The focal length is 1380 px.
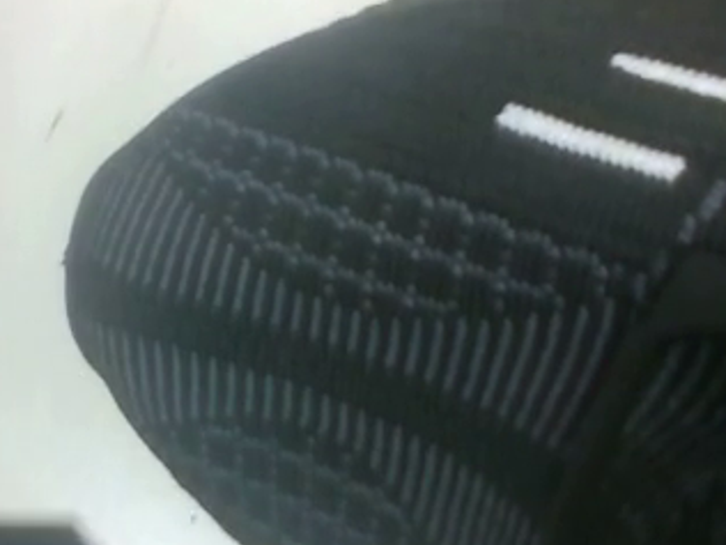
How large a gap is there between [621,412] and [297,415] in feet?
0.12

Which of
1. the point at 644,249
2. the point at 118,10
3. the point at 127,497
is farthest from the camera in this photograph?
the point at 118,10

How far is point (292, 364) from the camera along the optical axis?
0.15 meters

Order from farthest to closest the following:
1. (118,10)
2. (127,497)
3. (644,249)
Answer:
(118,10)
(127,497)
(644,249)

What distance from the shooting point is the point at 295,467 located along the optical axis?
149 mm

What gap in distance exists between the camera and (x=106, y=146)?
750mm

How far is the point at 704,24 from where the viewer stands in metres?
0.14

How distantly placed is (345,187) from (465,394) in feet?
0.09

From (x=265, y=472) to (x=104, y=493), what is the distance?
1.805ft

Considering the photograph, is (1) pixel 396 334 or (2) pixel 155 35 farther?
(2) pixel 155 35

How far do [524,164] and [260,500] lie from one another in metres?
0.05

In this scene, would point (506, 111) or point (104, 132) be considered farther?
point (104, 132)

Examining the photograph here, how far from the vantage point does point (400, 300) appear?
0.14 metres

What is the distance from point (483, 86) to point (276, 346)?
0.113 ft

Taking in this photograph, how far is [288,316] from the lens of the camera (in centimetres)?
14.8

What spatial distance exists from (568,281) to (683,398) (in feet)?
0.05

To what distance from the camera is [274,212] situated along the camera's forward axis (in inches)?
5.90

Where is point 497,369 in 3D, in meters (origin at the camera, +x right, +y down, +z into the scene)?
(0.013, 0.009, 0.136)

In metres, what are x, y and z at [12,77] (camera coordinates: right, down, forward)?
(-0.214, -0.120, 0.839)

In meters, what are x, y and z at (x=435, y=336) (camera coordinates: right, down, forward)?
(0.007, 0.006, 0.140)

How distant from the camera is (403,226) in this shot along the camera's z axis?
0.14 m

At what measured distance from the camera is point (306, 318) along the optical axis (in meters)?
0.15
